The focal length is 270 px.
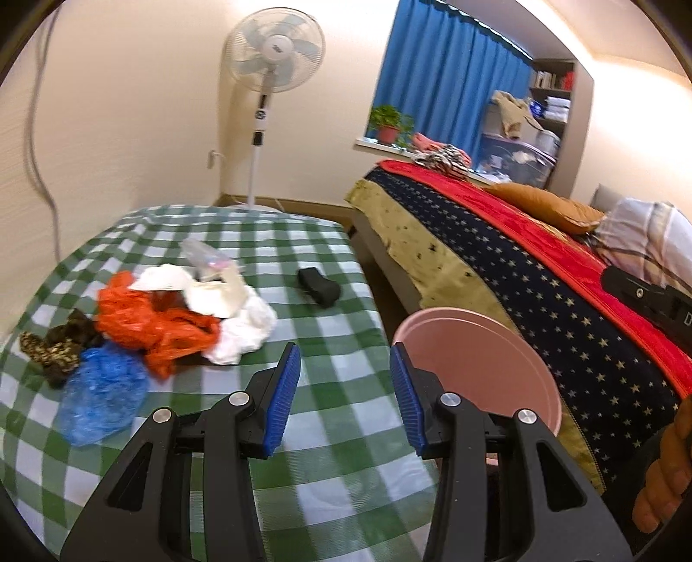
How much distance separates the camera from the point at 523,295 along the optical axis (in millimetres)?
350

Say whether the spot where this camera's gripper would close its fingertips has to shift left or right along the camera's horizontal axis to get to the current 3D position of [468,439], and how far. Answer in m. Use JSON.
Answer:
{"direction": "right", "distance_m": 0.033}

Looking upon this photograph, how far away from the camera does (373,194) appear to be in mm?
999

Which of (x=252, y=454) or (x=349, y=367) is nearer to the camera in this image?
(x=252, y=454)

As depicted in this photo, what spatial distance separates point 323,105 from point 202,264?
1.331 meters

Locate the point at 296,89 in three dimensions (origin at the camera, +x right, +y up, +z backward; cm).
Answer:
(-26.7, 103.1, -113.7)

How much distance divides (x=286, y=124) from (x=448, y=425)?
1.524 m

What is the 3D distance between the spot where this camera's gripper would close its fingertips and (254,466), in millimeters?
111

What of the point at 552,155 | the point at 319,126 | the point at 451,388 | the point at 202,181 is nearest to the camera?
the point at 451,388

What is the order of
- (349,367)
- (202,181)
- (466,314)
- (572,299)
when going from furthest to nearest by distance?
(202,181) > (466,314) > (572,299) > (349,367)

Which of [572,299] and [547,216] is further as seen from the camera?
[547,216]

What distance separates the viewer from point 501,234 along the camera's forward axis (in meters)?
0.415

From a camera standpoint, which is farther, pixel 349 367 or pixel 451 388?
pixel 451 388

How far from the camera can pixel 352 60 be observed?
110.1 cm

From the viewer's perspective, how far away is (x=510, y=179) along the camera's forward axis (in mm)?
1848

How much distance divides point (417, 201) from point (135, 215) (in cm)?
70.0

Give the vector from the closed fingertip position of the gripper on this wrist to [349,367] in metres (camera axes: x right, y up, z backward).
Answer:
(0.004, -0.043, -0.106)

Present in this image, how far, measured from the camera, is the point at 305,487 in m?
0.137

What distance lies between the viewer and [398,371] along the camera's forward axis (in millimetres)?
103

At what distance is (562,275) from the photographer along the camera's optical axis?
294mm

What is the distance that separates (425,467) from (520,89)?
10.685 ft

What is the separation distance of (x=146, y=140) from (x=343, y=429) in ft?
2.292

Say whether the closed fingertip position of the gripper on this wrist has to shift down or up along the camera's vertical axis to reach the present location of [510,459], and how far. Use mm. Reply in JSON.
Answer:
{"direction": "down", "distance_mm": 18}

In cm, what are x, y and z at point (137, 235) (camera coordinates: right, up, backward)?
(-34.5, 7.7, -33.8)

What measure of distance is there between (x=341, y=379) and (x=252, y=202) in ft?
4.092

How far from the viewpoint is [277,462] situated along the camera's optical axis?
0.488 ft

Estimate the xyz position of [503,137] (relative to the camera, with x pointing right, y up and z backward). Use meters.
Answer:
(1.375, 1.264, -1.775)
